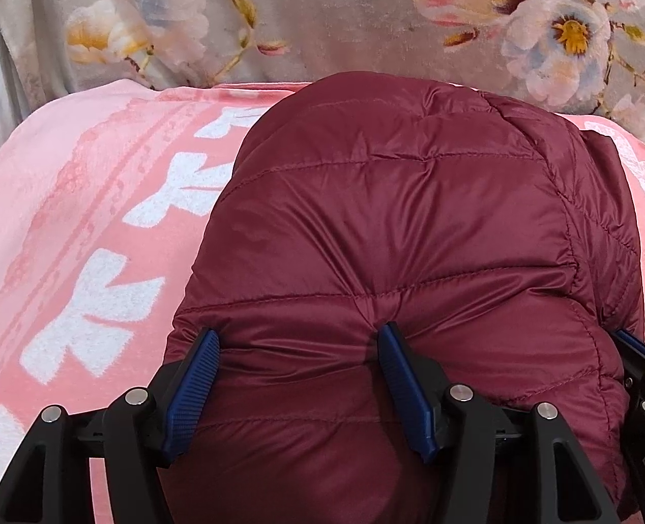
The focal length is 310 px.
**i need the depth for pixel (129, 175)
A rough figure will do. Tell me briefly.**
I'd estimate 28 cm.

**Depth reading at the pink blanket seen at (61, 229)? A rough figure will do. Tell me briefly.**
It's roughly 23 cm from the lens.

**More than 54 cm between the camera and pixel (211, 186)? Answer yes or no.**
No.

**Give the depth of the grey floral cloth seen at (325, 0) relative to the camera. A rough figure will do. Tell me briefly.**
29 cm, roughly.

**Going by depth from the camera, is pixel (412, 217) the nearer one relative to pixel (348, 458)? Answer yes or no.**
No.

